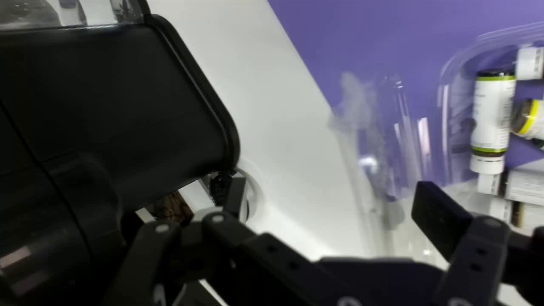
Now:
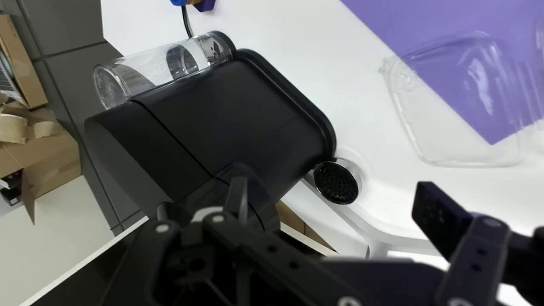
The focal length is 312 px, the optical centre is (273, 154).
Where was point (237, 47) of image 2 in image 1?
[151, 12]
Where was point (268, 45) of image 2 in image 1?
[183, 17]
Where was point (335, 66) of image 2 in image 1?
[247, 62]
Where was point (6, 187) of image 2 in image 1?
out of view
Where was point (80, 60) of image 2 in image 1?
out of view
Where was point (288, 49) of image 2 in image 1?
[202, 29]
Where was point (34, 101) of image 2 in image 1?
out of view
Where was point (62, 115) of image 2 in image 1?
out of view
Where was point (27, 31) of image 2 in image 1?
out of view
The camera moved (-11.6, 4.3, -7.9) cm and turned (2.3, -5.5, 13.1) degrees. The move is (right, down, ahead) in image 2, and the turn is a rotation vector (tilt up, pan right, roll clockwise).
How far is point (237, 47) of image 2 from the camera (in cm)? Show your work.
Same point in image 1: (151, 12)
Lens distortion: small
With the camera's turn undone = (151, 12) rotated by (-2.3, 5.5, -13.1) degrees = (160, 58)
Disparity in x = 160 - 237 = -77 px
Pixels from centre = 160 - 273 = -113 px
Depth = (focal length * move right - pixels from centre * move ahead) / disparity = (312 * (-11.6) - (-113) * (-7.9)) / (-77) = (-3619.2 - 892.7) / (-77) = -4511.9 / (-77) = 58.6 cm
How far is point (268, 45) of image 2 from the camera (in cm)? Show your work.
Same point in image 1: (183, 17)
Lens distortion: small
With the camera's turn undone = (183, 17) rotated by (-2.3, 5.5, -13.1) degrees = (190, 54)
Disparity in x = 190 - 268 = -78 px
Pixels from centre = 190 - 273 = -83 px
Depth = (focal length * move right - pixels from centre * move ahead) / disparity = (312 * (-11.6) - (-83) * (-7.9)) / (-78) = (-3619.2 - 655.7) / (-78) = -4274.9 / (-78) = 54.8 cm
